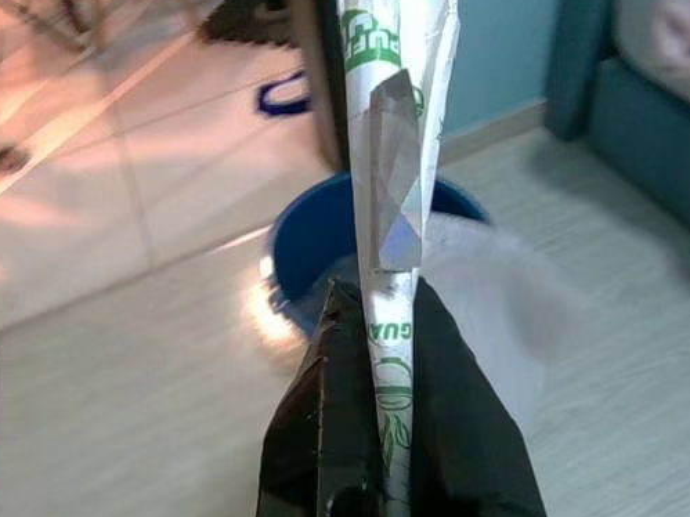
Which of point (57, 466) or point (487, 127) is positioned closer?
point (57, 466)

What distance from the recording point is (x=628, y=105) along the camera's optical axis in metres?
0.979

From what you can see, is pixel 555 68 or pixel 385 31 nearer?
pixel 385 31

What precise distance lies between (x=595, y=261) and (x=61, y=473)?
0.932 m

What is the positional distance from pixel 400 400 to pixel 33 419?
102.9 cm

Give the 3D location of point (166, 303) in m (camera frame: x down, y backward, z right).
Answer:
(0.083, -1.030, -0.329)

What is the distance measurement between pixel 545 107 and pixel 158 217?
0.828 m

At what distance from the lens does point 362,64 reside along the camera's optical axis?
0.073 m

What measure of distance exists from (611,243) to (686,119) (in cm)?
22.9

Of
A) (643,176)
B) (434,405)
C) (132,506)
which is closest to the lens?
(434,405)

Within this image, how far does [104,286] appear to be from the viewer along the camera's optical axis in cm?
107.0

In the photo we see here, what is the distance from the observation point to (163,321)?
100.6 centimetres

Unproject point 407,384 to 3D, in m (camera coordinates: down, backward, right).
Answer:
(0.015, -0.069, 0.007)

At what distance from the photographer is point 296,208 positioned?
737 mm

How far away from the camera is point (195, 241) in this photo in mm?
1116

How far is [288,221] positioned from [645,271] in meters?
0.619

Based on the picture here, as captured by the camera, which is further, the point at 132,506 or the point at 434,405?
the point at 132,506

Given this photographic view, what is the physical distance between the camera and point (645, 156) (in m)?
0.998

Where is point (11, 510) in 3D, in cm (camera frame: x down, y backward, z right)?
(38.3, -84.3, -50.6)

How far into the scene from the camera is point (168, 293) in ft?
3.424

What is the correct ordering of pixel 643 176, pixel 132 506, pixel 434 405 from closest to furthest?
pixel 434 405 → pixel 132 506 → pixel 643 176

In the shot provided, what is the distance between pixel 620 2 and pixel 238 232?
2.528 ft

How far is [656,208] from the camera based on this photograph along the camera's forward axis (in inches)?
40.86
